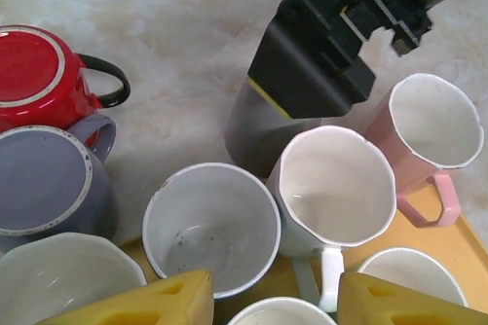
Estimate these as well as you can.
which way does the grey mug at pixel (245, 132) move in the image to get to the lilac mug at pixel (31, 181), up or down?
(A) down (B) up
(A)

Relative to the lilac mug at pixel (31, 181), where is the red mug at pixel (21, 79) along the camera's left/right, up/down and forward/back axes?
(A) 25 millimetres right, then 68 millimetres up, then 29 millimetres forward (B) 25 millimetres right, then 68 millimetres down, then 29 millimetres forward (C) 25 millimetres left, then 68 millimetres down, then 29 millimetres forward (D) 25 millimetres left, then 68 millimetres up, then 29 millimetres forward
(D)

If the lilac mug at pixel (31, 181) were picked up and set down at the grey mug at pixel (245, 132), which way would it have moved across the image: left or right?
(A) right (B) left
(A)

Would the gripper's fingertips be past the grey mug at pixel (245, 132) after a 340 millimetres push forward?
(A) Yes (B) No
(A)

